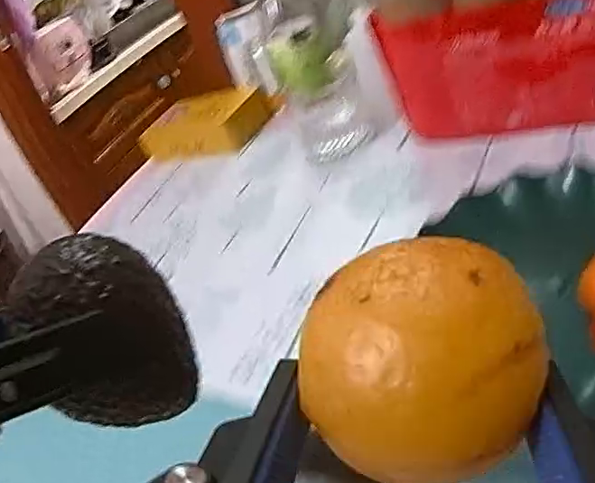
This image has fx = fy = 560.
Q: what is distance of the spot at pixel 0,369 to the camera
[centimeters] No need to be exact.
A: 12 cm
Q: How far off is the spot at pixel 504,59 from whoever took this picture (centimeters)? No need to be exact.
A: 45 cm
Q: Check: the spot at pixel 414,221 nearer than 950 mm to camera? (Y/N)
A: Y
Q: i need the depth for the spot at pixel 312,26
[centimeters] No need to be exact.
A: 68 cm
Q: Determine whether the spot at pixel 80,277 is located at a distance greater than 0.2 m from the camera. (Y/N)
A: N
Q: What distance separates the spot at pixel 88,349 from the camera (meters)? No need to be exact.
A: 0.15 m
